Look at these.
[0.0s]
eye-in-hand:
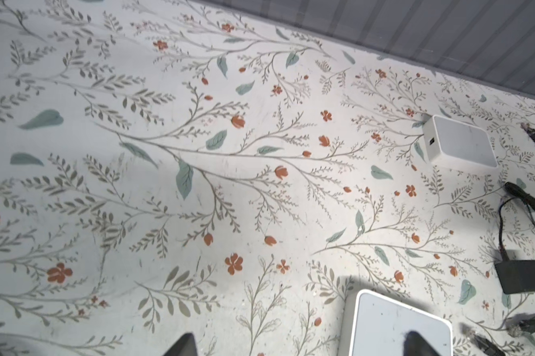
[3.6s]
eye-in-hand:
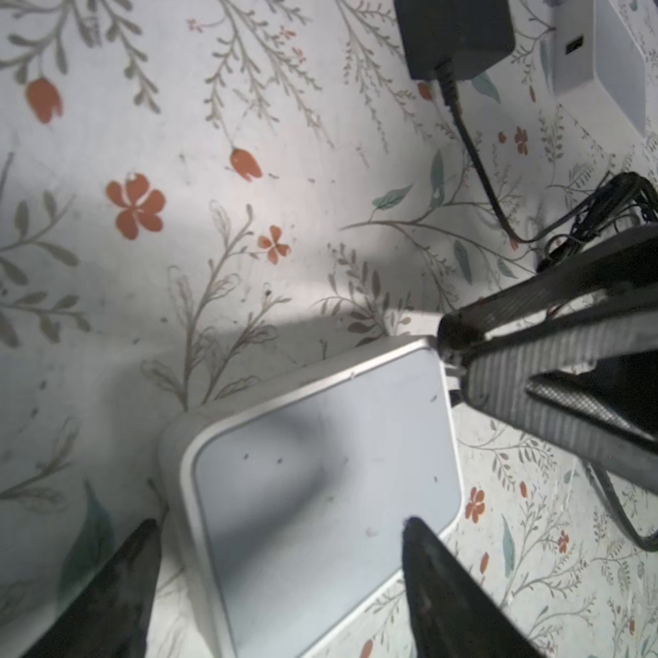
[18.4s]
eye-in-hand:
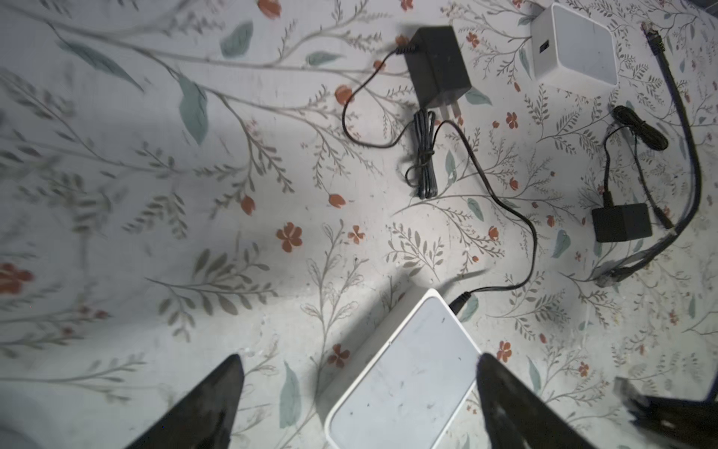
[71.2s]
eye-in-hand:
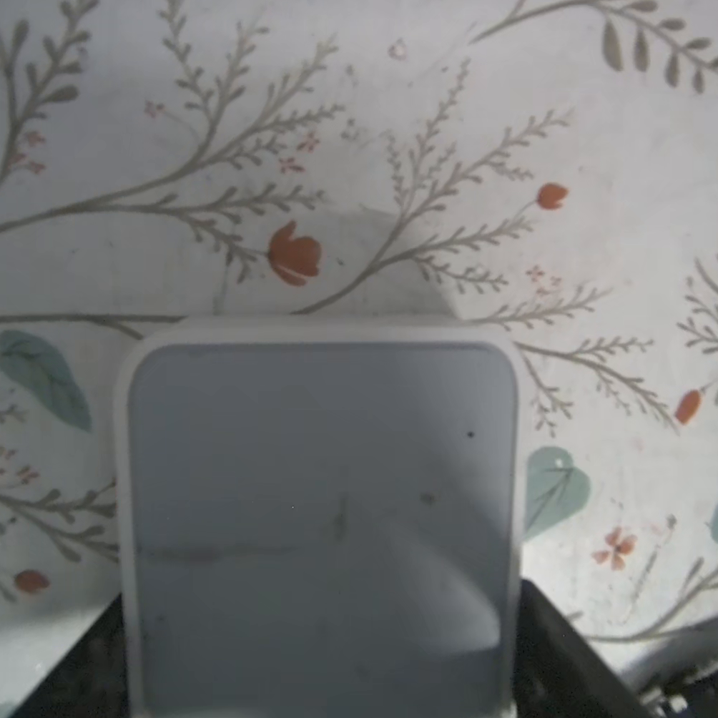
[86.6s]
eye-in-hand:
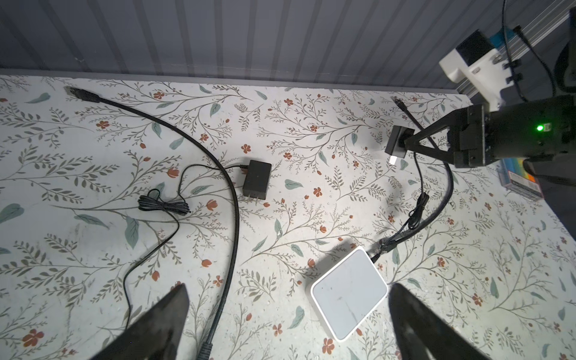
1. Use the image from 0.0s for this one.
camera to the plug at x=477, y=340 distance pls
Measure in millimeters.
About 290 mm.
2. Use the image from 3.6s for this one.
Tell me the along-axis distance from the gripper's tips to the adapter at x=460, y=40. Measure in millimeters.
Close to 128 mm.
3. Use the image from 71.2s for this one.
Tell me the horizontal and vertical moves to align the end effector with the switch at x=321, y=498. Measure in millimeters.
You'd go 0 mm left and 30 mm up.
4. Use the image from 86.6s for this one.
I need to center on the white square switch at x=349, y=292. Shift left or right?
Looks like right.
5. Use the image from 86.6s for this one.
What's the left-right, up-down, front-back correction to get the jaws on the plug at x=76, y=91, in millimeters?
315 mm left, 62 mm up and 269 mm forward to get there.
